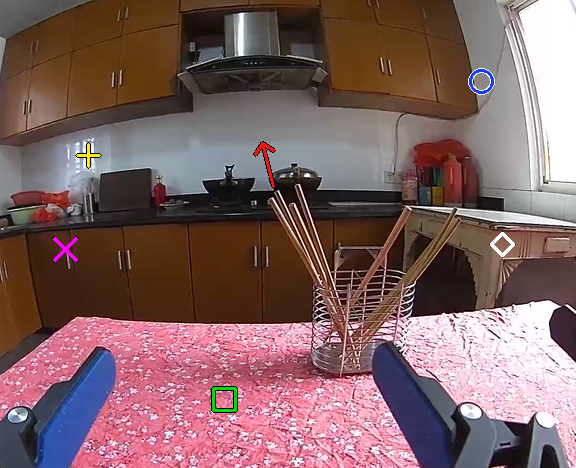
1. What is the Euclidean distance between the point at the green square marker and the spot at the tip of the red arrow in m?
approx 1.94 metres
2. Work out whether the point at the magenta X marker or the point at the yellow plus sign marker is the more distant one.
Farther: the point at the yellow plus sign marker
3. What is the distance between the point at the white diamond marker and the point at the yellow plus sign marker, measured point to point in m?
It's about 2.59 metres.
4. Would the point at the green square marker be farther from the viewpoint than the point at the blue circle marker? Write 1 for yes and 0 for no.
0
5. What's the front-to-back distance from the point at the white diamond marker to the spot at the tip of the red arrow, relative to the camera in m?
About 1.25 metres.
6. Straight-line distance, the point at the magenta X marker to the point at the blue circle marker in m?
roughly 2.96 metres
